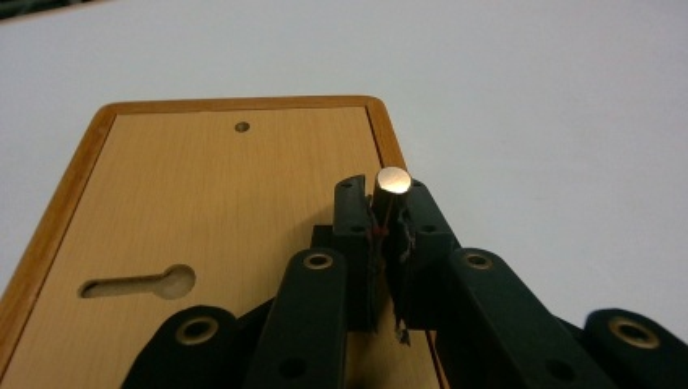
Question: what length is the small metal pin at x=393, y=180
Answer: approximately 12 millimetres

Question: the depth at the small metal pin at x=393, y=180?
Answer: approximately 79 millimetres

